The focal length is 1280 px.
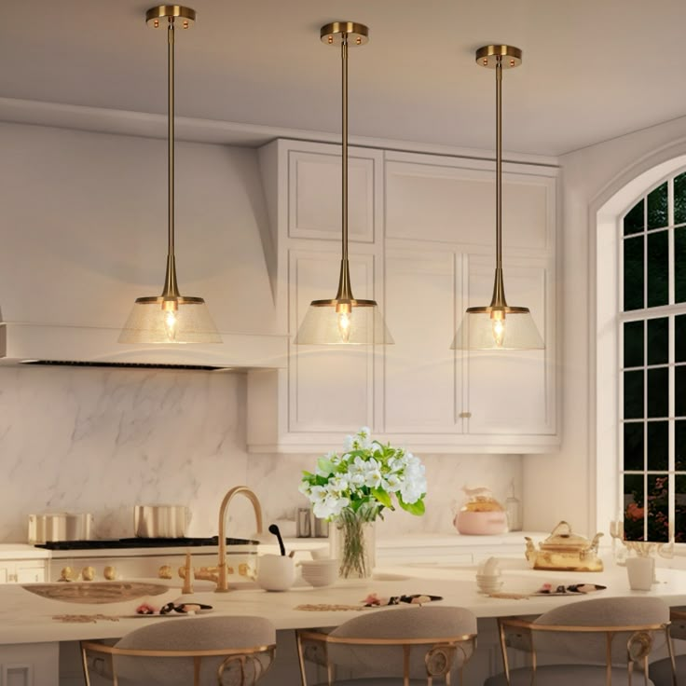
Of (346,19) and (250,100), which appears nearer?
(346,19)

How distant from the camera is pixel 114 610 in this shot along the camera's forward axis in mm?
3283

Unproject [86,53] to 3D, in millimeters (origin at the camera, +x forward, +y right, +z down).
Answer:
(4711, -943, -1062)

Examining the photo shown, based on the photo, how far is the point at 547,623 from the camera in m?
3.40

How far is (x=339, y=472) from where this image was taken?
4012mm

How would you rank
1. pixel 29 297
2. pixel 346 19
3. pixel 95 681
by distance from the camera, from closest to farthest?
pixel 95 681, pixel 346 19, pixel 29 297

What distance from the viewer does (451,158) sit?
249 inches

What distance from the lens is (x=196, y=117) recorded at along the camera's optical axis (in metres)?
5.68

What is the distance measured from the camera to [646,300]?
20.6 ft

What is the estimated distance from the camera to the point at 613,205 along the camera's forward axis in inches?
250

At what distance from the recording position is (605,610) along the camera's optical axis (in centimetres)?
339

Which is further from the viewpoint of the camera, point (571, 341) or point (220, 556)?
point (571, 341)

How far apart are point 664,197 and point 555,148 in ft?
1.93

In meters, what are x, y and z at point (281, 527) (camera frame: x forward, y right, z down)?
(6.07, -0.29, 0.87)

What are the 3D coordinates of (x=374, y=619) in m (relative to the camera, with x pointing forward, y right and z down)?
(3.14, 0.08, 0.68)

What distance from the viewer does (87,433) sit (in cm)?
591

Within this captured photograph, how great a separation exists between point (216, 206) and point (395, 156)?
2.99ft

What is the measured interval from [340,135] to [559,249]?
1350mm

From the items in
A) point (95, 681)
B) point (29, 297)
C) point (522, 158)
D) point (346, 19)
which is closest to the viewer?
point (95, 681)

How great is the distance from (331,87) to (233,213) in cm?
98

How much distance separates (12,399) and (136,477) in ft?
2.22

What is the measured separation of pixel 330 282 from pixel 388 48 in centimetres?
158
